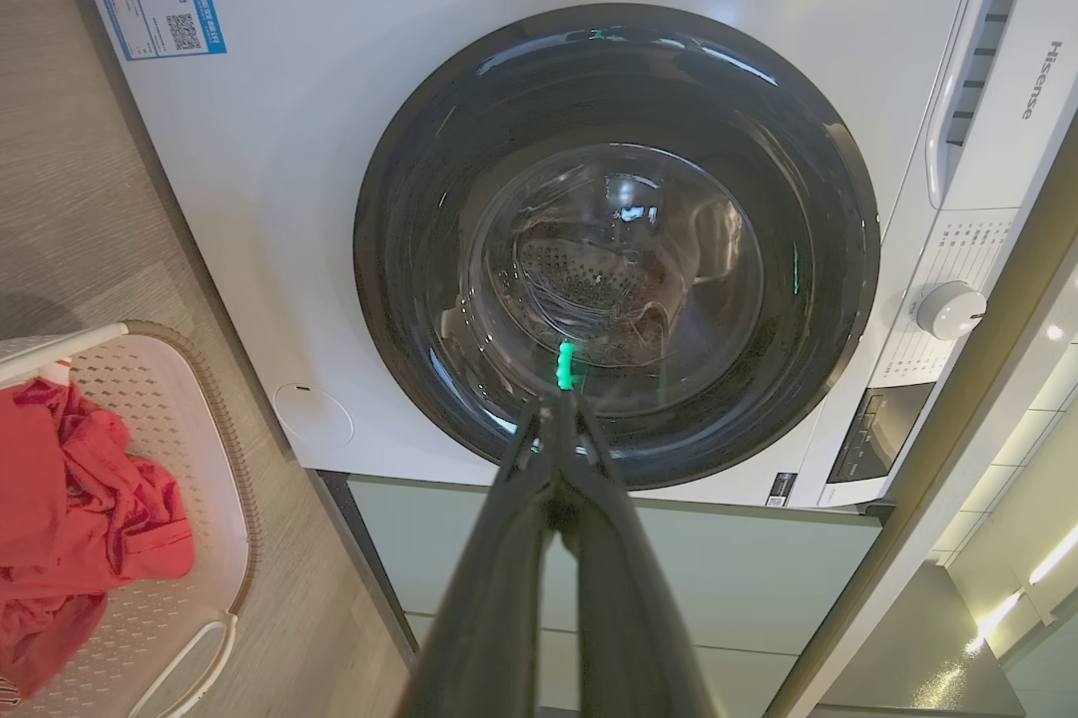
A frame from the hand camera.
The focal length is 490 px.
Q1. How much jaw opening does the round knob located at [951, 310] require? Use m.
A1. I'd say 0.048 metres.

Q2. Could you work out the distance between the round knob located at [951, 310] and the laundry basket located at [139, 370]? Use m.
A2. About 0.693 metres, straight-line.

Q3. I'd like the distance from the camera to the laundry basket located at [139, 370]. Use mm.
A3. That's 393 millimetres.

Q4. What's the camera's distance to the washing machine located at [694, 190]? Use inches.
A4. It's roughly 16.8 inches from the lens.

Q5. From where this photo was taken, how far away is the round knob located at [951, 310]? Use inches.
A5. Around 16.6 inches.

